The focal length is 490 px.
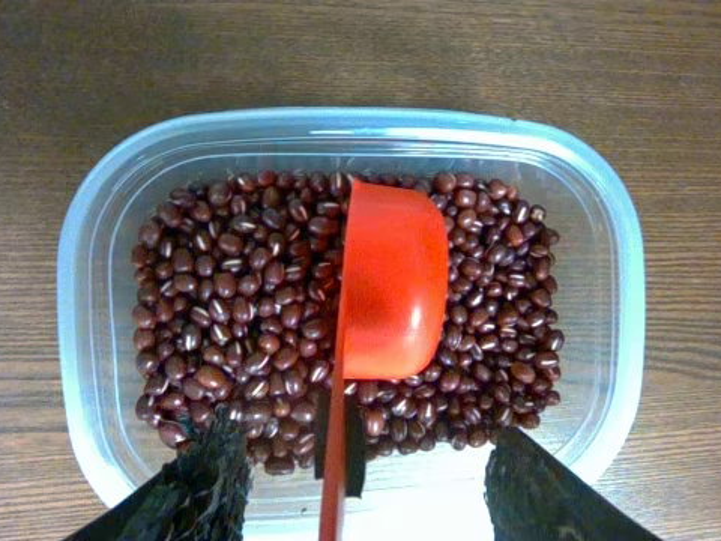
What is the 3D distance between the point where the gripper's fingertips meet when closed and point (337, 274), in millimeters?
68

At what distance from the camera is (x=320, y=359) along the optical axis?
0.497 ft

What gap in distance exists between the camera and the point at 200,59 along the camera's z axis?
0.636 ft

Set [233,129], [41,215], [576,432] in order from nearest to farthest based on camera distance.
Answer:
[233,129] → [576,432] → [41,215]

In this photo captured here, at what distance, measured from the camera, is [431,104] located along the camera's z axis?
0.680 feet

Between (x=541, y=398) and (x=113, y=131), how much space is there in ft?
0.616

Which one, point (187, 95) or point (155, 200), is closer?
point (155, 200)

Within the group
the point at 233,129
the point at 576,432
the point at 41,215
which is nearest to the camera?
the point at 233,129

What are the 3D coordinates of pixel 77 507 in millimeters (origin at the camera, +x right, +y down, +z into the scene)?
(-112, 94, 195)

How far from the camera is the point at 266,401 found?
149 mm

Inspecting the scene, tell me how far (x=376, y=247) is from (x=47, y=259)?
5.28 inches

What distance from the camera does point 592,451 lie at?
0.146m

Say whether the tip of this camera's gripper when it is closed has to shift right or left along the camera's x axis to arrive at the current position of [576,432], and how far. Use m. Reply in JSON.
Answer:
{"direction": "right", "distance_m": 0.066}

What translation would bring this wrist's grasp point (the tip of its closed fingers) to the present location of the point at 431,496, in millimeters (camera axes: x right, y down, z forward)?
(29, 65, 118)

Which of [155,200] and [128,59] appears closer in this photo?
[155,200]

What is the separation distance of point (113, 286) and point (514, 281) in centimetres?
12.5

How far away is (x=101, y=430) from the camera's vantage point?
125 mm

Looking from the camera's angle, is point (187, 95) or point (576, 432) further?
point (187, 95)

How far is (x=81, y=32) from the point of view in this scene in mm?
188

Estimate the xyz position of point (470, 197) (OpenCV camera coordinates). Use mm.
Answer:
(37, -24, 162)

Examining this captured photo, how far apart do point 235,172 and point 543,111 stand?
14.3 centimetres

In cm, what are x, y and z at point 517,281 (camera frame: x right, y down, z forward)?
(5.5, 0.4, 16.8)

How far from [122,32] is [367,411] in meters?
0.170

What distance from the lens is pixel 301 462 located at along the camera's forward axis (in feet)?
0.495

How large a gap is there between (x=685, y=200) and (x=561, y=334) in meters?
0.119

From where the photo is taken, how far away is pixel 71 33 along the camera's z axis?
0.614ft

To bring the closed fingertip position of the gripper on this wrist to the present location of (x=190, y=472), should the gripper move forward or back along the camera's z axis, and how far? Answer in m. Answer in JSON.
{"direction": "back", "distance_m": 0.023}
